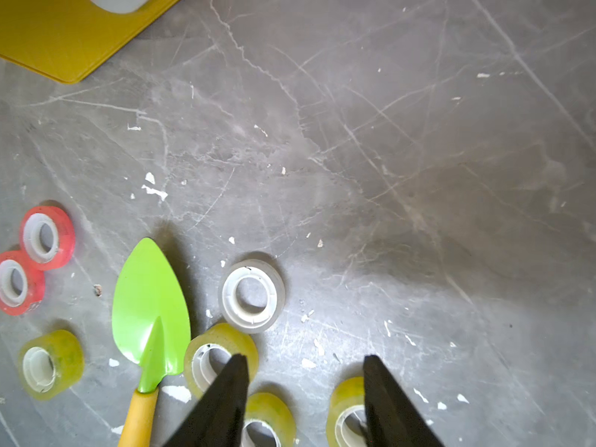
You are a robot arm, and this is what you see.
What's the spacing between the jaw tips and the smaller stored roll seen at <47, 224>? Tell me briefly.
My estimate: 26.2 centimeters.
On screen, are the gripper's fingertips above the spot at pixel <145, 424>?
Yes.
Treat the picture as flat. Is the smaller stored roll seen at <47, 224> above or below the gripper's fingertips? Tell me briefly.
In the picture, the smaller stored roll seen at <47, 224> is above the gripper's fingertips.
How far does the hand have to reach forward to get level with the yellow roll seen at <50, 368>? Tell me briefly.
The yellow roll seen at <50, 368>: 7.9 centimeters.
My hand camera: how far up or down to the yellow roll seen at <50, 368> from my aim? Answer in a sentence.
I'd say 11.5 centimeters down.
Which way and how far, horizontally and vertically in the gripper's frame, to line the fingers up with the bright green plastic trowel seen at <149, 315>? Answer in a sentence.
Shift 12.0 centimeters left and 6.2 centimeters down.
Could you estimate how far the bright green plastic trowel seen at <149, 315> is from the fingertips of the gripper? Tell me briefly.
approx 15.9 centimeters
